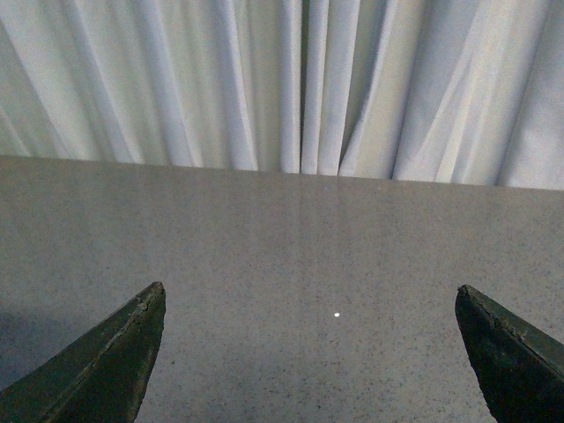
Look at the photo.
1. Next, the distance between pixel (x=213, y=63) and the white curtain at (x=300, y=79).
About 16.2cm.
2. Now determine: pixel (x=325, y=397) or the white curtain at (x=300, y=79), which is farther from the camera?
I'd go with the white curtain at (x=300, y=79).
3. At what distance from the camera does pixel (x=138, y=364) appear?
It's roughly 8.3cm from the lens.
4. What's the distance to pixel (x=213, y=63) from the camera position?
The depth is 62.6cm.
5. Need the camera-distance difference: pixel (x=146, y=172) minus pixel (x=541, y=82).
Pixel (x=146, y=172) is farther by 20.8cm.
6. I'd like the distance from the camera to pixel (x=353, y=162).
The camera is 65.8cm from pixel (x=353, y=162).
